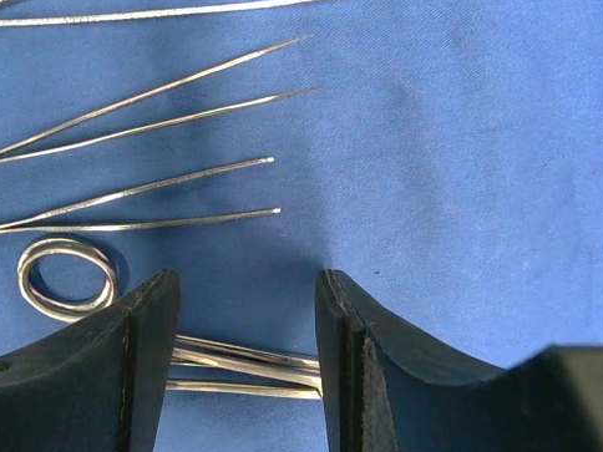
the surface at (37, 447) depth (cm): 6
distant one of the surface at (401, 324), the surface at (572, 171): surface at (572, 171)
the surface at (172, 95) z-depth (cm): 14
